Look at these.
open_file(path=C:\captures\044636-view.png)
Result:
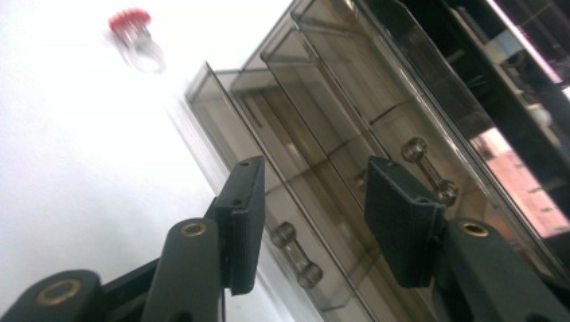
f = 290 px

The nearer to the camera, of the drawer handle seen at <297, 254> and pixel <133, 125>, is pixel <133, 125>.
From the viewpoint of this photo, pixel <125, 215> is 13 cm away.
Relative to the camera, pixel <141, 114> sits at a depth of 16 cm.
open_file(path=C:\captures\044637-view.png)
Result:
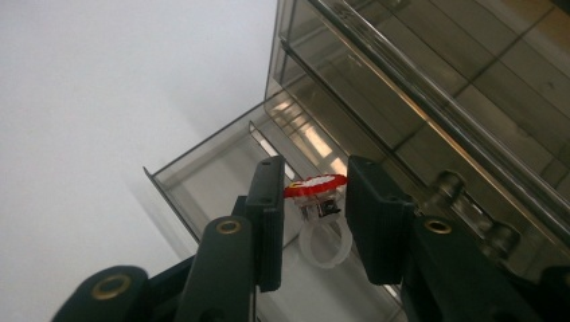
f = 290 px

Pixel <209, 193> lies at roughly 18 cm from the camera.
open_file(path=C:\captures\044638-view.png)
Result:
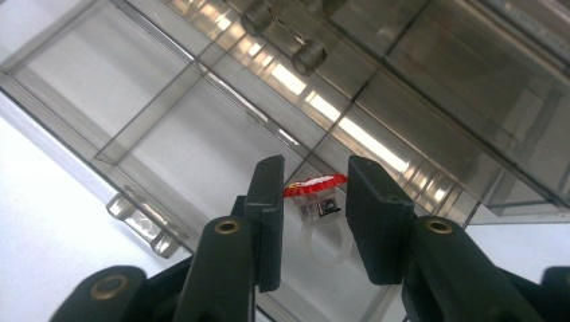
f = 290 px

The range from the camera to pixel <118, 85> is 15 cm.
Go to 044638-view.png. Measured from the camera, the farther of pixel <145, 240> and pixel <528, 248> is pixel <528, 248>.
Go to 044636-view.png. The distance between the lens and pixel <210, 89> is 20 cm.
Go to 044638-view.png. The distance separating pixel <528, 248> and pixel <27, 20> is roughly 30 cm.
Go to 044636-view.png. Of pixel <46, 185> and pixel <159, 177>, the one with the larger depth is pixel <159, 177>.
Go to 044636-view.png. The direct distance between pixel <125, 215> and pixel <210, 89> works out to 10 cm.
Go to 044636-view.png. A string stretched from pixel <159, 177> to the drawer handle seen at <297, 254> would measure 9 cm.
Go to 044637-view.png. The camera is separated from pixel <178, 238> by 17 cm.
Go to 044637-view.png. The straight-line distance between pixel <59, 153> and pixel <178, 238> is 9 cm.
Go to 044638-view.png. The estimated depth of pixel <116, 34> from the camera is 16 cm.
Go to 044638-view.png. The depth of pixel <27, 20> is 15 cm.
